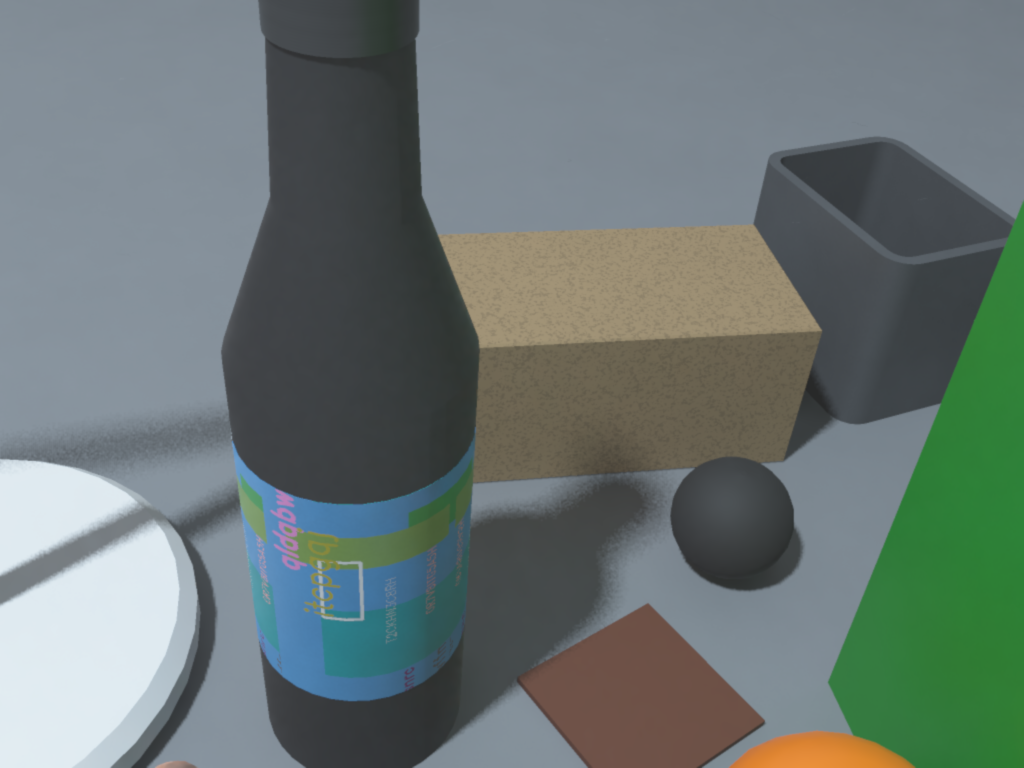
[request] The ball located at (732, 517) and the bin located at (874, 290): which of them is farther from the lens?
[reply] bin
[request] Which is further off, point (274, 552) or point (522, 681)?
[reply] point (522, 681)
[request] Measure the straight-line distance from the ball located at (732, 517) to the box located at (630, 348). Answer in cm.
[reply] 7
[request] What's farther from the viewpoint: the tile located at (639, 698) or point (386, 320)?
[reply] tile located at (639, 698)
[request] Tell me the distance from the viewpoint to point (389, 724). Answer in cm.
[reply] 30
